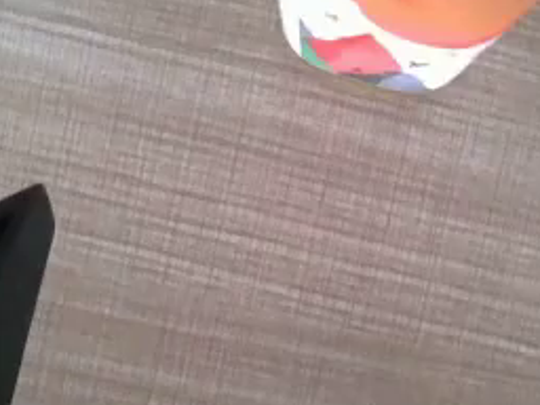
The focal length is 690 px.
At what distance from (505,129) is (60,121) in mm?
154

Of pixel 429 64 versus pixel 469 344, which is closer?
pixel 429 64

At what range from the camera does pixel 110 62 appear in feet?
0.796

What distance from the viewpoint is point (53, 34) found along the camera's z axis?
0.800 feet

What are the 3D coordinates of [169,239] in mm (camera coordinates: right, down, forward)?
(-35, 13, 241)

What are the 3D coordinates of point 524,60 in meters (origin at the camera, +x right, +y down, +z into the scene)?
(0.086, -0.048, 0.236)

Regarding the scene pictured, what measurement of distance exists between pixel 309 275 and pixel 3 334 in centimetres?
14.9

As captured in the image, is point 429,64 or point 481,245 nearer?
point 429,64

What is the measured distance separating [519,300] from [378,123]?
3.06 inches

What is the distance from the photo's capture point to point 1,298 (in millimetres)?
98

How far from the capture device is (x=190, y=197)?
241mm

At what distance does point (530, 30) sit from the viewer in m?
0.236

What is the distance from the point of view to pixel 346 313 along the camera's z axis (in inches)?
9.37

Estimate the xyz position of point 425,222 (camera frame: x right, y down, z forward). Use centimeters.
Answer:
(5.3, 0.7, 23.7)

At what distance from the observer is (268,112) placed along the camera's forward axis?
0.785 ft

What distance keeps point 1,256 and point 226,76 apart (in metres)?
0.151

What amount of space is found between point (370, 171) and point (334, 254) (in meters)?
0.031

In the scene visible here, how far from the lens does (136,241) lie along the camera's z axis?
0.242m

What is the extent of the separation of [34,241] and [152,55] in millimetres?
140

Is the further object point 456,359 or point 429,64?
point 456,359

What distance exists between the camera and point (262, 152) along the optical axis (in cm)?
23.9
